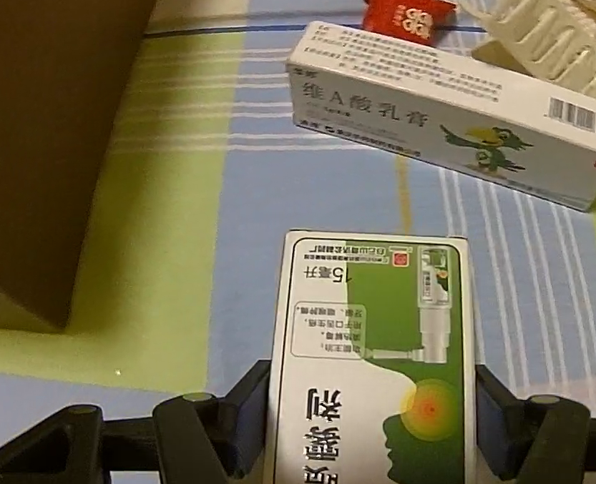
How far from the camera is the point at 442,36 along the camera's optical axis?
22.9cm

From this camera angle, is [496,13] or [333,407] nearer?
[333,407]

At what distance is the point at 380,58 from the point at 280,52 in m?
0.07

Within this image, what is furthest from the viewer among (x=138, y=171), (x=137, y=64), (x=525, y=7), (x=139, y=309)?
(x=137, y=64)

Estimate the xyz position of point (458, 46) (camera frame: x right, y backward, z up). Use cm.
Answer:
(7.2, -22.7, 9.1)

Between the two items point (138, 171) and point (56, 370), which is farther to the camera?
point (138, 171)

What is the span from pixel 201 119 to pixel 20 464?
0.544 ft

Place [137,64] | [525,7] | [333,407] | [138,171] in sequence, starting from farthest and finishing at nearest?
[137,64] > [138,171] > [525,7] > [333,407]

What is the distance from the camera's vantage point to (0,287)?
0.445 ft

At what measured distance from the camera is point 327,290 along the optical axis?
135 millimetres

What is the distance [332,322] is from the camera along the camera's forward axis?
13.1 cm

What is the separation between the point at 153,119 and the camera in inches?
8.54

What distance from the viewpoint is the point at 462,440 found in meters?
0.11

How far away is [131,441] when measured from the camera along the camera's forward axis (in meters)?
0.09

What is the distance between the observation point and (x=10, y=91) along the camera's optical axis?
0.440 feet

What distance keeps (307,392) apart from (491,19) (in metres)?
0.13

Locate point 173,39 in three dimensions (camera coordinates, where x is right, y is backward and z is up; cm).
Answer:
(-6.2, -23.8, 9.6)

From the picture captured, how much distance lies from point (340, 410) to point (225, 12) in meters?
0.20

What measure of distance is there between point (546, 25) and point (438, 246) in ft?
0.29

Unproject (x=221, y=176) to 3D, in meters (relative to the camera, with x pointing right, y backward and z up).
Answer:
(-0.029, -0.201, 0.025)

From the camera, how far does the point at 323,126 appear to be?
204 mm

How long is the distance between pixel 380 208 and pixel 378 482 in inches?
4.09

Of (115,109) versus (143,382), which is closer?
(143,382)
